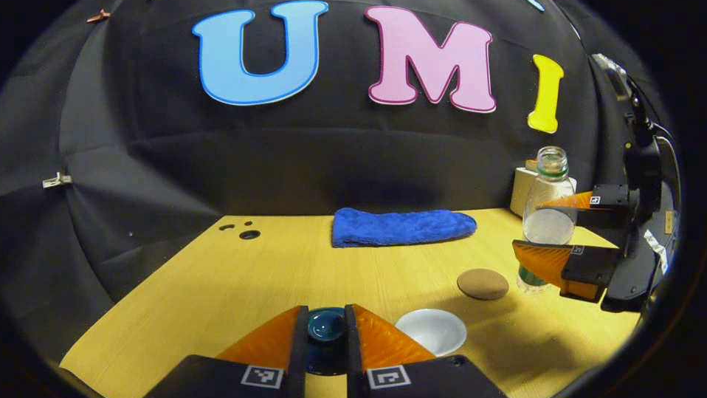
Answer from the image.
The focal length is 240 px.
* **the dark blue teacup lid seen at (326, 325) → the cream box seen at (524, 188) length (cm):** 73.9
* **real distance the counter seen at (232, 284) to the round brown coaster seen at (483, 283) (cm):** 43.8
* **depth of the white teacup seen at (432, 331) (cm):** 22.6
* **nearer of the round brown coaster seen at (483, 283) and the cream box seen at (524, 188):** round brown coaster
